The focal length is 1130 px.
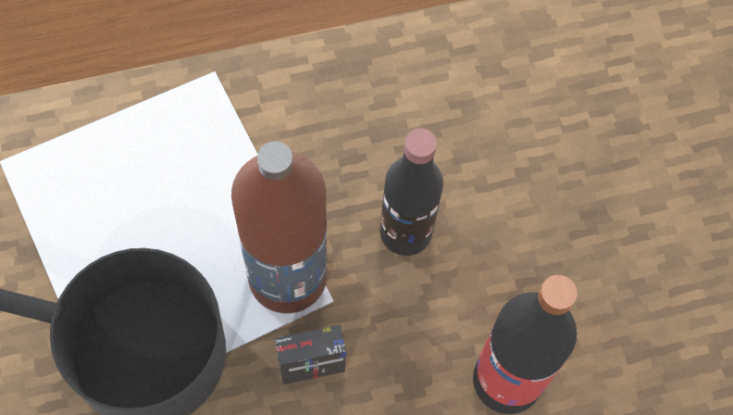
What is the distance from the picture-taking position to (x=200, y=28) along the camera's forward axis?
2.429 meters

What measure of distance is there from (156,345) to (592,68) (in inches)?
24.23

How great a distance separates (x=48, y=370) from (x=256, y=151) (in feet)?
1.107

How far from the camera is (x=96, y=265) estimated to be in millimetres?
1168

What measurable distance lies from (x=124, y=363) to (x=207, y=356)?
0.291ft

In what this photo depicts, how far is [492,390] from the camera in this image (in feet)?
3.794

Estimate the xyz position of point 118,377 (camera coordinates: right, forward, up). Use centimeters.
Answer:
(-26.4, 121.0, -18.1)

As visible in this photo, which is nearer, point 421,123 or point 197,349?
point 197,349

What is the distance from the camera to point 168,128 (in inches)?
52.35

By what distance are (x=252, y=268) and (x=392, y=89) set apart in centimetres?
33.0

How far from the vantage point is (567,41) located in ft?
4.572

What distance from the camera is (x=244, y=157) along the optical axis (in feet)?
4.323

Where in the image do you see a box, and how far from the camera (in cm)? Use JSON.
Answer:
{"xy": [311, 354], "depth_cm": 114.5}

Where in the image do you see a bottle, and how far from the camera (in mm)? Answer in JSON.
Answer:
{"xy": [412, 195], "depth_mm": 1138}

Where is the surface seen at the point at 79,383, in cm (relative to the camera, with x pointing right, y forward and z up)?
(-30.5, 120.5, -18.6)

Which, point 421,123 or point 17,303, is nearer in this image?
point 17,303

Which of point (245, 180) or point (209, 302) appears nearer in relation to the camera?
point (245, 180)

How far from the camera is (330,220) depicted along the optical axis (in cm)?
129.3

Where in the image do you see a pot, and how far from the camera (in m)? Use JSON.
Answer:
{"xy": [132, 335], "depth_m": 1.228}

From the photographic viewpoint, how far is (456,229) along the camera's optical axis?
4.243ft
